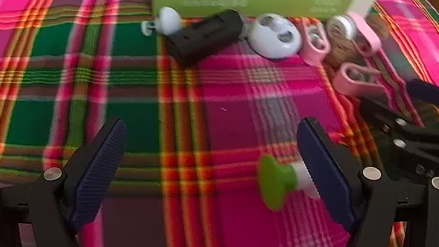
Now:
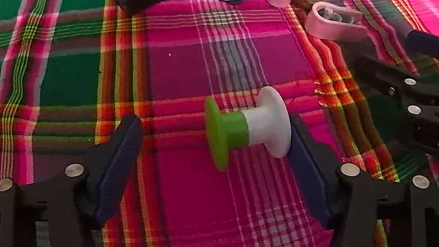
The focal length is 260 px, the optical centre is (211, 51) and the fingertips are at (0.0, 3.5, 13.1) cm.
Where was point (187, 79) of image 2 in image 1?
[239, 133]
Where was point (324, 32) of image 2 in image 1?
[349, 89]
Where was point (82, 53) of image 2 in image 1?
[140, 102]
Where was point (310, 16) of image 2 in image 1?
[339, 75]
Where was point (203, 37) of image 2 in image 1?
[251, 94]
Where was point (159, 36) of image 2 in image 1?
[212, 90]
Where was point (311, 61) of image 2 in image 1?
[338, 116]
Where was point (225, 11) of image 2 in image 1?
[267, 68]
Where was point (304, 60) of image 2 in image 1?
[332, 115]
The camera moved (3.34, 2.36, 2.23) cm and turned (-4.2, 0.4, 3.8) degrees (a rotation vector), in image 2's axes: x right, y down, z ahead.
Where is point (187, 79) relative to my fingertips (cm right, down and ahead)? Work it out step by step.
Same point in image 1: (239, 133)
Lens distortion: small
Corrected for the turn = (239, 133) rotated by (4.2, -0.4, -3.8) degrees = (241, 111)
Parallax in x = 241 − 187 = 54 px
Pixels from centre = 241 − 211 = 30 px
Depth = (focal length × move right − pixels from centre × move ahead) / parallax = (260 × 3.34 − 30 × 2.23) / 54 = (868.4 − 66.9) / 54 = 801.5 / 54 = 14.8 cm
Right of the camera = (x − centre x) × depth / focal length = (187 − 211) × 14.8 / 260 = -1.4 cm
Down from the camera = (y − centre y) × depth / focal length = (79 − 51) × 14.8 / 260 = 1.6 cm
From the fingertips = (right, down, depth) − fingertips = (-1.4, 1.6, 14.8) − (0.0, 3.5, 13.1) = (-1.4, -1.9, 1.7) cm
Between the fingers? no
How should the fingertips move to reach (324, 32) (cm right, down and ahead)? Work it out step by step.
Same point in image 1: (349, 89)
Lens distortion: too large to triangulate
Estimated depth ≈ 16.8 cm
Right of the camera ≈ 7.9 cm
Down from the camera ≈ -1.3 cm
From the fingertips = (right, down, depth) − fingertips = (7.9, -1.3, 16.8) − (0.0, 3.5, 13.1) = (7.9, -4.8, 3.7) cm
Between the fingers? no
